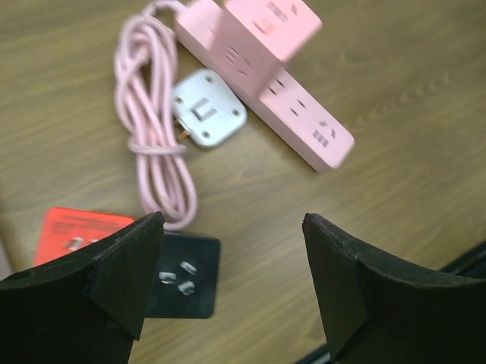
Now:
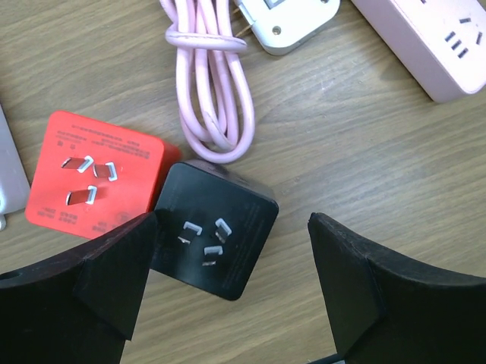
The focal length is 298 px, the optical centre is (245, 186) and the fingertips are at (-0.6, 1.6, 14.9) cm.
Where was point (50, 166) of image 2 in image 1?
[49, 249]
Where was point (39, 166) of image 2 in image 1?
[40, 250]
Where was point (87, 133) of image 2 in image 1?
[76, 221]
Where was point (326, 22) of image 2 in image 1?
[239, 126]
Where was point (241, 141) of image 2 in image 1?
[189, 212]
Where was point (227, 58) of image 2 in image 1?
[174, 158]
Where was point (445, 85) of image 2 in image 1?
[320, 163]
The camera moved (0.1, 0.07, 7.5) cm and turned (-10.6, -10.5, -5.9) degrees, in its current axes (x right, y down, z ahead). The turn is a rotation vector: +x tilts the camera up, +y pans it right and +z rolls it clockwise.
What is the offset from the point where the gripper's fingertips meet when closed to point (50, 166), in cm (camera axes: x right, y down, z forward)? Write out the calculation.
In image 1: (49, 249)
Lens distortion: small
With the camera's turn undone = (49, 249) rotated by (10.6, 10.5, 5.9) degrees = (120, 174)
Disparity in x = 120 − 50 = 70 px
Pixels from centre = 120 − 245 = -125 px
Depth = (focal length × move right − pixels from centre × move ahead) ÷ disparity = (298 × 0.1 − (-125) × 7.5) ÷ 70 = (29.8 − (-937.5)) ÷ 70 = 967.3 ÷ 70 = 13.8 cm
Right of the camera = (x − centre x) × depth ÷ focal length = (50 − 245) × 13.8 ÷ 298 = -9.0 cm
Down from the camera = (y − centre y) × depth ÷ focal length = (166 − 186) × 13.8 ÷ 298 = -0.9 cm
Offset = (right, down, depth) − fingertips = (-9.0, -0.9, 13.8) − (-0.6, 1.6, 14.9) = (-8.4, -2.5, -1.1) cm
Would closing now pinch that exact spot? no
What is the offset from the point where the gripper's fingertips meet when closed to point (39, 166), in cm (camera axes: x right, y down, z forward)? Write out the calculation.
In image 1: (40, 250)
Lens distortion: small
With the camera's turn undone = (40, 250) rotated by (10.6, 10.5, 5.9) degrees = (112, 174)
Disparity in x = 112 − 39 = 73 px
Pixels from centre = 112 − 245 = -133 px
Depth = (focal length × move right − pixels from centre × move ahead) ÷ disparity = (298 × 0.1 − (-133) × 7.5) ÷ 73 = (29.8 − (-997.5)) ÷ 73 = 1027.3 ÷ 73 = 14.1 cm
Right of the camera ≈ -9.9 cm
Down from the camera ≈ -1.0 cm
Offset = (right, down, depth) − fingertips = (-9.9, -1.0, 14.1) − (-0.6, 1.6, 14.9) = (-9.3, -2.6, -0.8) cm
Would closing now pinch that exact spot? no
